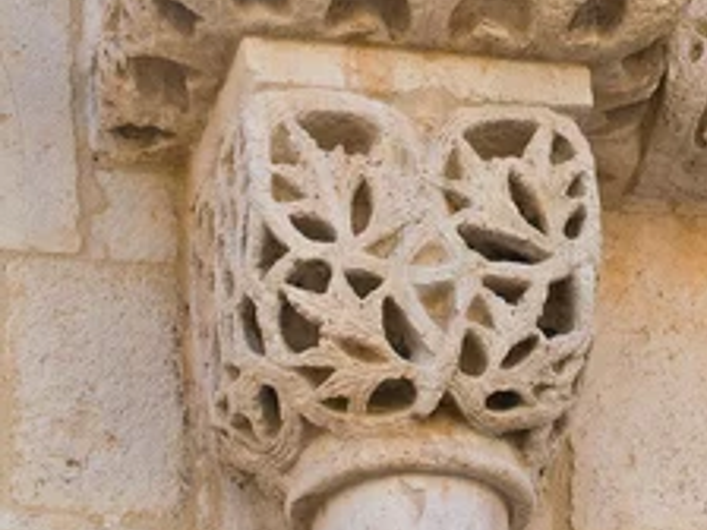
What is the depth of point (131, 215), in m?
10.470
